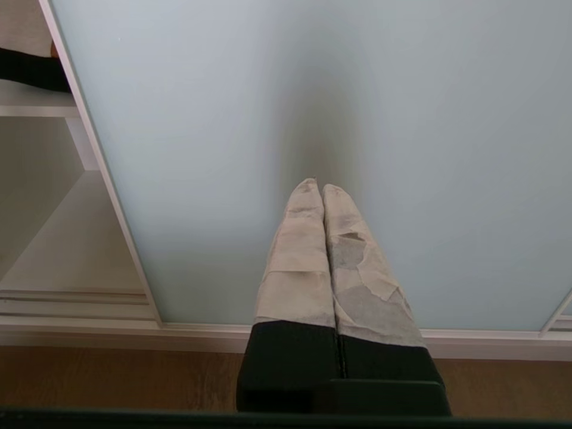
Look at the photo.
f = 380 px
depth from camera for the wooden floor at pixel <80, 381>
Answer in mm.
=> 816
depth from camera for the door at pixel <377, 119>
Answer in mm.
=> 516
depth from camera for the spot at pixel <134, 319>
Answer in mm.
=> 831
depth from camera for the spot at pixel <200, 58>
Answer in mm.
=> 472
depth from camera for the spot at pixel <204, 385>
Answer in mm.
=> 821
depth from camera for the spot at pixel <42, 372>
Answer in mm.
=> 824
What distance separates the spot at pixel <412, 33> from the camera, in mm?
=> 447
